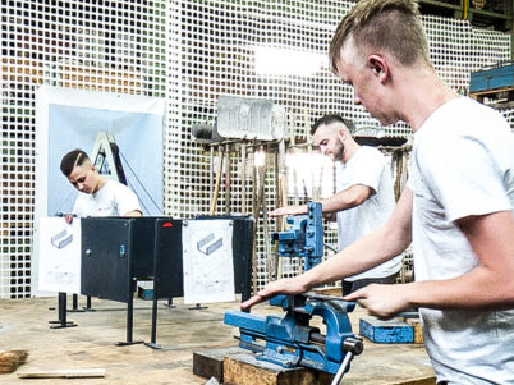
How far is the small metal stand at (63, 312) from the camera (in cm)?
324.8
